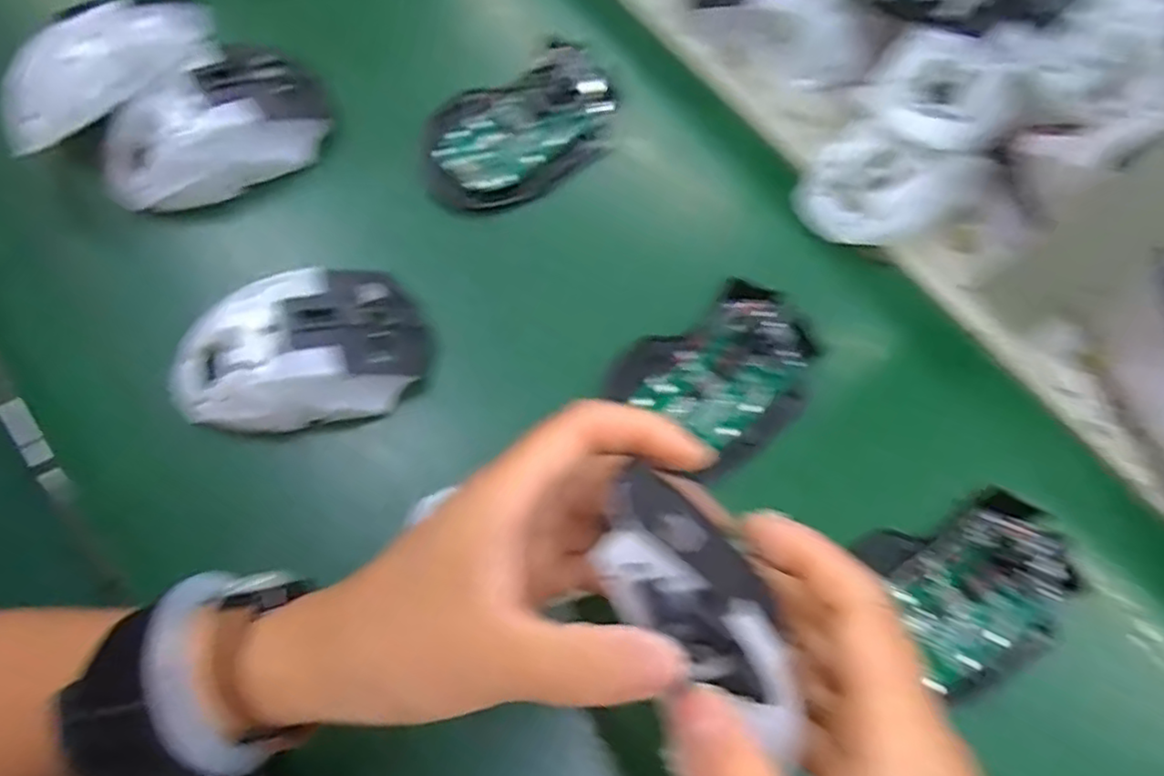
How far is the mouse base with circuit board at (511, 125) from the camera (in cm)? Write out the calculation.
Endpoints: (430, 190), (613, 83)
Actual size ≈ 11.4 cm
Size in pixels = √((613 − 430)² + (190 − 83)²) = 212 px
Focal length ≈ 670 px
Depth = focal length × actual size / size in pixels = 670 × 11.4 / 212 = 36.0 cm
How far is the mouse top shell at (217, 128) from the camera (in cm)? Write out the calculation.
Endpoints: (102, 178), (321, 86)
Actual size ≈ 11.9 cm
Size in pixels = √((321 − 102)² + (178 − 86)²) = 238 px
Depth = focal length × actual size / size in pixels = 670 × 11.9 / 238 = 33.5 cm
